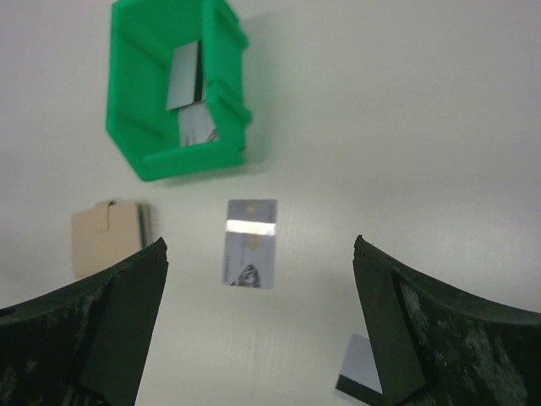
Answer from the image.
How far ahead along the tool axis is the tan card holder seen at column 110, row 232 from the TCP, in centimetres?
About 13.2cm.

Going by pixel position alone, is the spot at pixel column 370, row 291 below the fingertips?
Yes.

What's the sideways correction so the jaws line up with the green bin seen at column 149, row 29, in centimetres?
12.6cm left.

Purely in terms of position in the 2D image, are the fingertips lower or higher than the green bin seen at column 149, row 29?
Lower.

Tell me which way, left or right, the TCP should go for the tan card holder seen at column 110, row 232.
Left.

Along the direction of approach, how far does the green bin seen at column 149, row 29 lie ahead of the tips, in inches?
About 11.7in.

